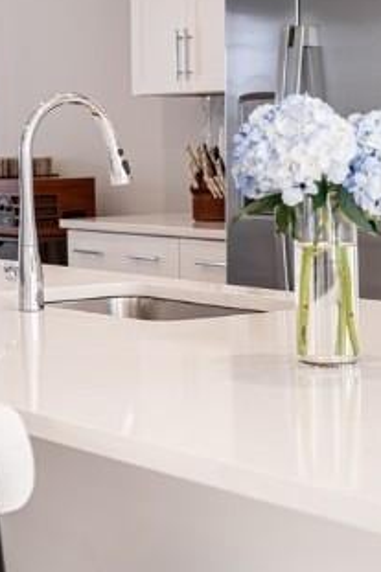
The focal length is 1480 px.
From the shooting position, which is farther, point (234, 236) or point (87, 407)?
point (234, 236)

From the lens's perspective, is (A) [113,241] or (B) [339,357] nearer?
(B) [339,357]

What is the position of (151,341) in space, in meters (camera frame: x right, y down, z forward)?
(-0.06, 0.09, 2.33)

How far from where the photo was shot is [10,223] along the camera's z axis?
227 inches

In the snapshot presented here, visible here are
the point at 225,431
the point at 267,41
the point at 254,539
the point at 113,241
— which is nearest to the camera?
the point at 225,431

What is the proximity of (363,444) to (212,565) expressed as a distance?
54 cm

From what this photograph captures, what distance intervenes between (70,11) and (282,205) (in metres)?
4.48

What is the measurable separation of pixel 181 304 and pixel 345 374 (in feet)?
3.90

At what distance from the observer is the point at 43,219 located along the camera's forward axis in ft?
19.3

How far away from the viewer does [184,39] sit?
5.21 meters

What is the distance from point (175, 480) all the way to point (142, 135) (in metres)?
4.07

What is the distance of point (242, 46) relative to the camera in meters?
4.49

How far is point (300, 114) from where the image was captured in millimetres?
1976

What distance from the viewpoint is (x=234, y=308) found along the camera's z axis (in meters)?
3.03

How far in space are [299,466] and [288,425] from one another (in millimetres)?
202

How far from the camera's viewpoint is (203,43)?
514 centimetres

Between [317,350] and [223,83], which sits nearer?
[317,350]

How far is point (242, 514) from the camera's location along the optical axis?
1.99 metres

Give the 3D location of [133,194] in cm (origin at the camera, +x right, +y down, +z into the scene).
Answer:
(-23, -38, 608)

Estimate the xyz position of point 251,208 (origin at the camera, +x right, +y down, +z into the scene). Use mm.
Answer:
(83, -106, 2042)

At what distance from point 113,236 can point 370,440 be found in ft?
12.4

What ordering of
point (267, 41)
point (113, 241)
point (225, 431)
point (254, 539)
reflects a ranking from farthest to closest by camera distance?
1. point (113, 241)
2. point (267, 41)
3. point (254, 539)
4. point (225, 431)

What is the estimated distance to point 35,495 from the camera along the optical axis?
2.40 metres
